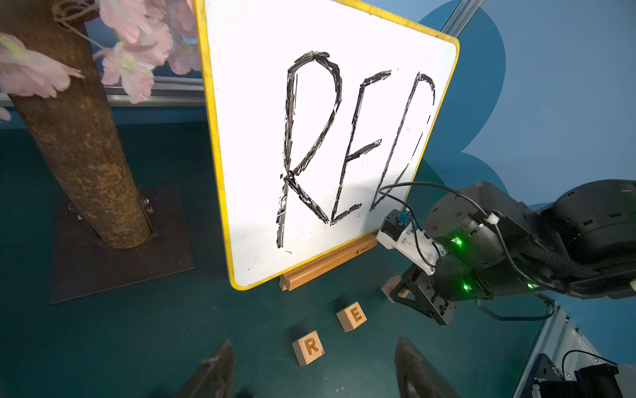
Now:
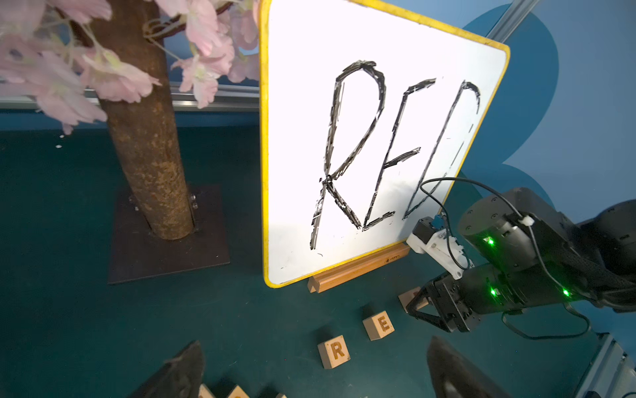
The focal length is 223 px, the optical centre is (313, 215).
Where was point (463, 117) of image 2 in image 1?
[420, 108]
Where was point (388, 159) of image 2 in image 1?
[350, 152]
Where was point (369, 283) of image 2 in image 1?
[342, 275]
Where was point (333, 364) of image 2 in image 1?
[307, 360]
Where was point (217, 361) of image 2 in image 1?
[184, 372]
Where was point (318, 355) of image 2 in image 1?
[293, 353]
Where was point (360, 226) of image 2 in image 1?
[327, 220]
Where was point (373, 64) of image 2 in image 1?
[326, 55]
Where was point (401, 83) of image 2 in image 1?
[357, 76]
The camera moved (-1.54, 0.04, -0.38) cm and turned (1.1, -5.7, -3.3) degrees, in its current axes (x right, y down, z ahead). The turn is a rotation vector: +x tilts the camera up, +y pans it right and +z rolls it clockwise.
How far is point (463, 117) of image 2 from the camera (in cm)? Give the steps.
Same point in image 1: (420, 108)
Lens distortion: small, but non-square pixels can throw off triangulation
Depth by eye ≈ 30.9 cm
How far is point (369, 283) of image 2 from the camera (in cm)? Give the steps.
Same point in image 1: (342, 275)
Lens distortion: small
Without the rotation = (342, 275) rotated by (-1.1, 5.7, 3.3) degrees = (361, 283)
Disparity in x = 361 - 369 = -8 px, too small to triangulate
Depth by eye ≈ 39.5 cm
